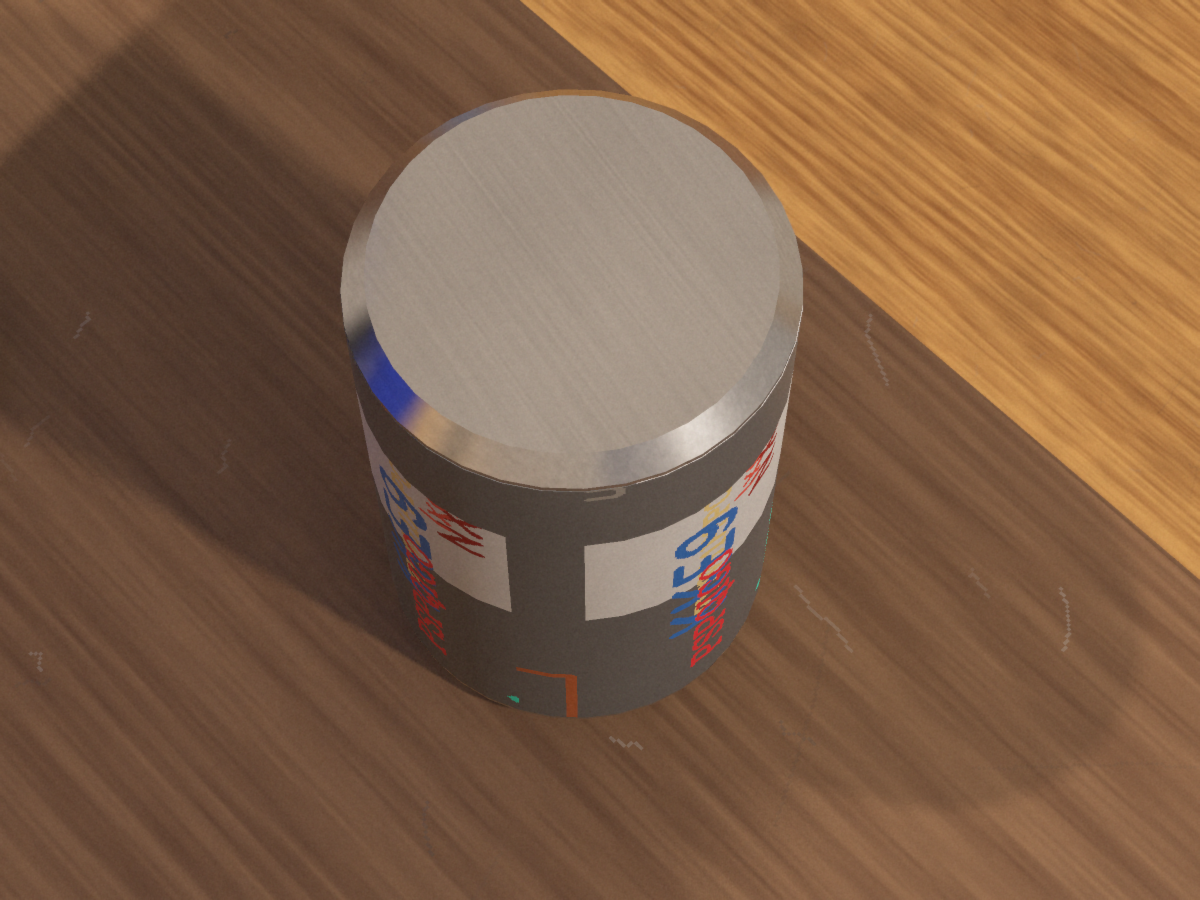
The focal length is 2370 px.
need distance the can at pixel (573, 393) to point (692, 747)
11.4 cm
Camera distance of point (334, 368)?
49.2 cm
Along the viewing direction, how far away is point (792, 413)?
48.8 cm
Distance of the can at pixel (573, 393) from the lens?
36.5 cm
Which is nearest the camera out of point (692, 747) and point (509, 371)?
point (509, 371)
